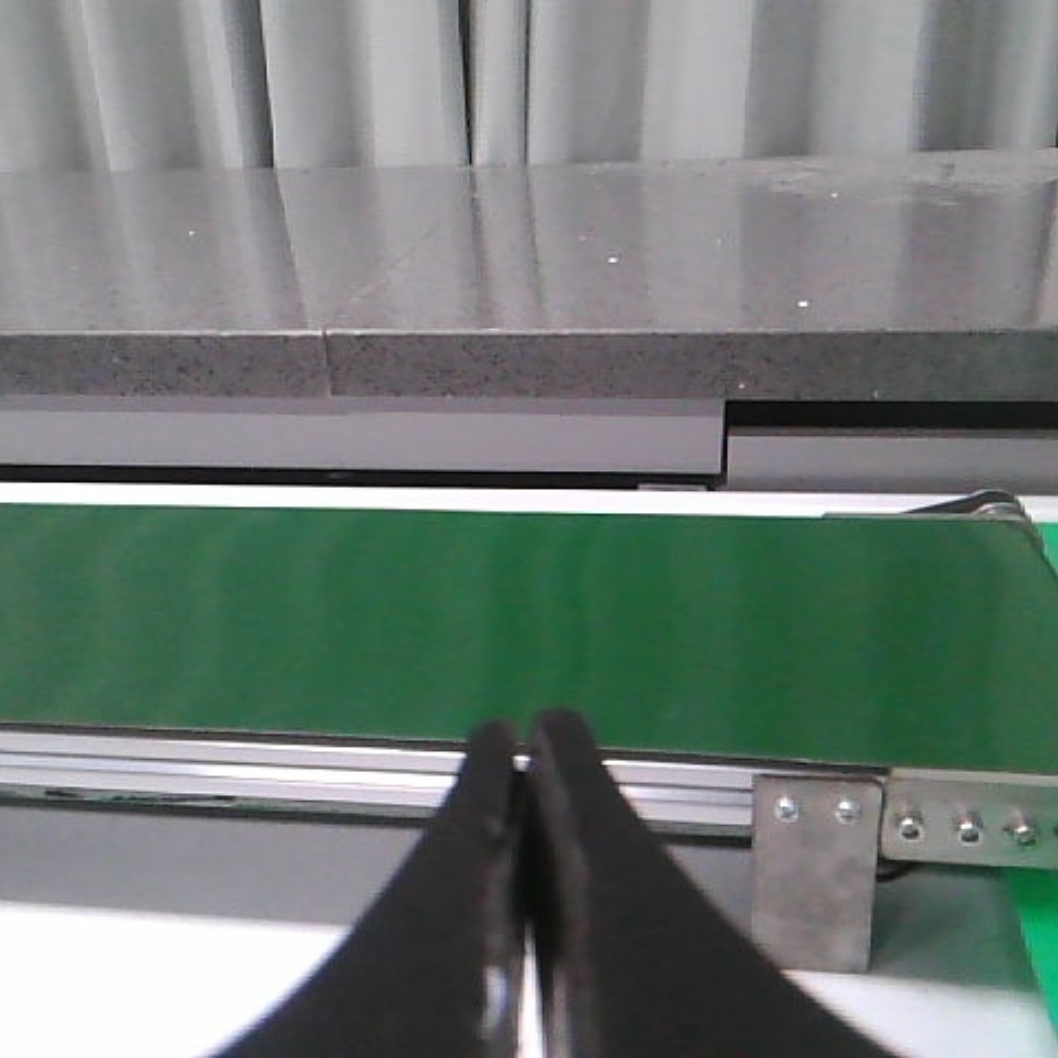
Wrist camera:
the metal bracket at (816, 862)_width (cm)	3.3
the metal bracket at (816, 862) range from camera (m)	0.298
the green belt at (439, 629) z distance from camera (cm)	36.2
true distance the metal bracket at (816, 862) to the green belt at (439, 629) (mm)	139
